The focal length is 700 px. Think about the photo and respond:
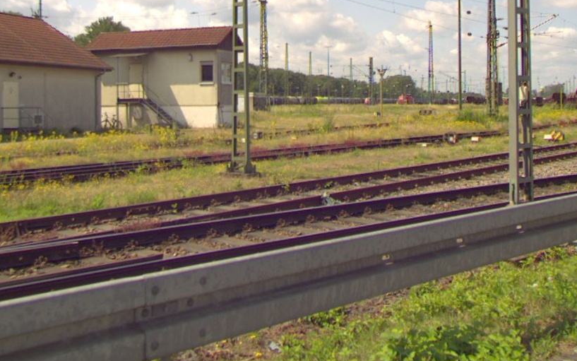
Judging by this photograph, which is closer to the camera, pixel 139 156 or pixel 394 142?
pixel 139 156

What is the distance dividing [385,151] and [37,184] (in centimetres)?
1304

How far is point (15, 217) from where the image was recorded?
433 inches

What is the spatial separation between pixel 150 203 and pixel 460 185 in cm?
621

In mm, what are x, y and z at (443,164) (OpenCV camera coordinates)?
(4047, -431, 18724)

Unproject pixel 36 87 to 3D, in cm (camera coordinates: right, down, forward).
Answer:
(-1268, -442, 3430)

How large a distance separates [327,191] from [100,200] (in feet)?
14.1

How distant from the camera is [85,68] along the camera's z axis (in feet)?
124

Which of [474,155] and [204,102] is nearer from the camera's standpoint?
[474,155]

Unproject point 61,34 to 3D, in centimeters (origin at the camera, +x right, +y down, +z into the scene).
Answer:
(-1342, -824, 4007)

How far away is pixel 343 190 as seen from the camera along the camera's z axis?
40.9 ft

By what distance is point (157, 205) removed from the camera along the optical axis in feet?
36.3

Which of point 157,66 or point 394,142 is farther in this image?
point 157,66

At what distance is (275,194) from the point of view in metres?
13.3

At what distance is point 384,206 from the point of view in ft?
38.2

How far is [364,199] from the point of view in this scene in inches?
449

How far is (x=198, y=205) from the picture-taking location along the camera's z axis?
39.6ft

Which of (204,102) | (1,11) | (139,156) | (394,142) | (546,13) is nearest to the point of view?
(139,156)

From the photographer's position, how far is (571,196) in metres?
12.7

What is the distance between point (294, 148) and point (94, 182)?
11.5 meters

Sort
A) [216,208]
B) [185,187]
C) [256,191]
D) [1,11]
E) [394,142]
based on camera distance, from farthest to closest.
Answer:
1. [1,11]
2. [394,142]
3. [185,187]
4. [256,191]
5. [216,208]

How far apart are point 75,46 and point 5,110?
27.5ft

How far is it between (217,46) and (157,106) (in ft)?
17.8
